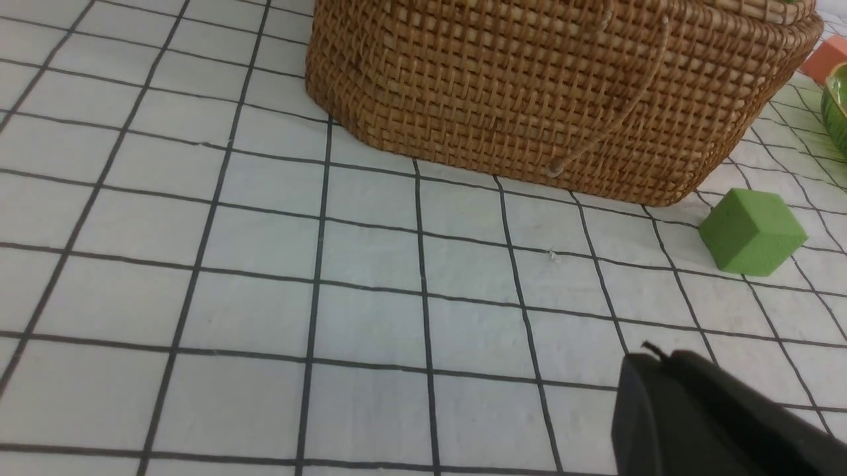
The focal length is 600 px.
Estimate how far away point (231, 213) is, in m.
0.262
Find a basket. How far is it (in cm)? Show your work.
Position in the image: (549, 93)
Edge pixels: (317, 103), (765, 103)
Apparent size = 765 - 317 = 448 px
Physical size: about 24.1 cm
Distance from the camera = focal length * physical size / apparent size = 600 * 24.1 / 448 = 32.3 cm
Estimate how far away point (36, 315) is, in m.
0.204
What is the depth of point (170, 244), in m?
0.241
